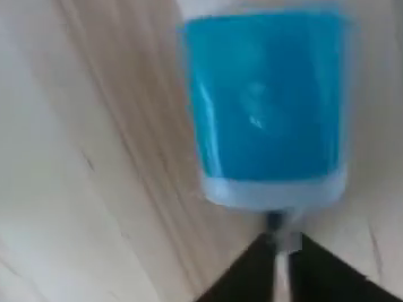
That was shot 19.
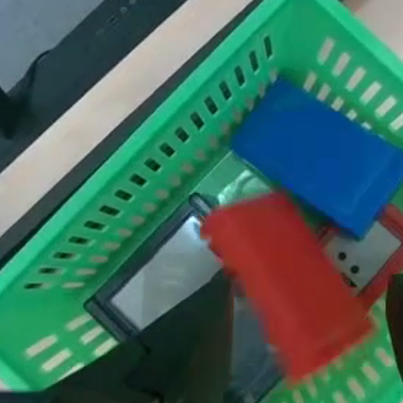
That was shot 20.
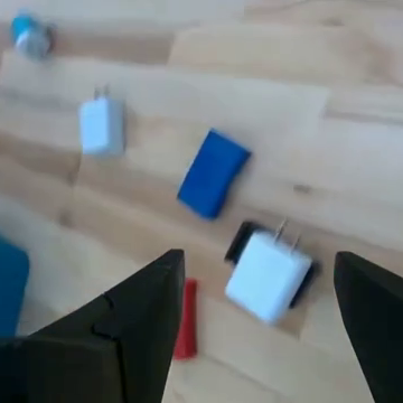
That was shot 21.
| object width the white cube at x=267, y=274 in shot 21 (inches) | 1.7 |
